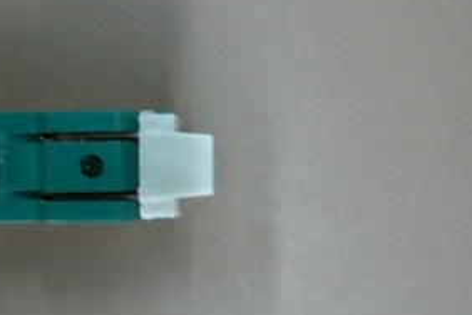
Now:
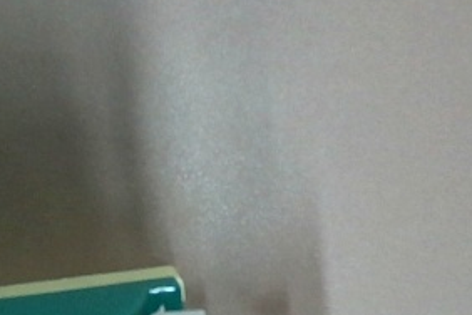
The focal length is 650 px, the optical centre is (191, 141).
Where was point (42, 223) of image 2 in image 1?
[94, 80]
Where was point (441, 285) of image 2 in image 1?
[355, 152]
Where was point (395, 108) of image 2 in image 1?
[332, 29]
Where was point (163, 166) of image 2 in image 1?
[173, 52]
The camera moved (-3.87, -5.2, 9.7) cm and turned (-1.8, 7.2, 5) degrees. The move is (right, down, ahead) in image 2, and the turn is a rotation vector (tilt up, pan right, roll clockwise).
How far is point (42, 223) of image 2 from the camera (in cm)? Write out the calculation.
Same point in image 1: (94, 80)
Lens distortion: small
Corrected for the turn = (94, 80) rotated by (1.8, -7.2, -5) degrees = (2, 70)
Shift in y = 70 − 223 = -153 px
Pixels from centre = 70 − 141 = -71 px
Depth = (focal length × move down − pixels from centre × move ahead) ÷ shift = (650 × (-5.2) − (-71) × 9.7) ÷ (-153) = (-3380 − (-688.7)) ÷ (-153) = -2691.3 ÷ (-153) = 17.6 cm
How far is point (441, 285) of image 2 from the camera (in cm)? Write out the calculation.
Same point in image 1: (355, 152)
Lens distortion: small
Corrected for the turn = (355, 152) rotated by (1.8, -7.2, -5) degrees = (270, 121)
Shift in x = 270 − 441 = -171 px
Pixels from centre = 270 − 191 = 79 px
Depth = (focal length × move right − pixels from centre × move ahead) ÷ shift = (650 × (-3.87) − 79 × 9.7) ÷ (-171) = (-2515.5 − 766.3) ÷ (-171) = -3281.8 ÷ (-171) = 19.2 cm
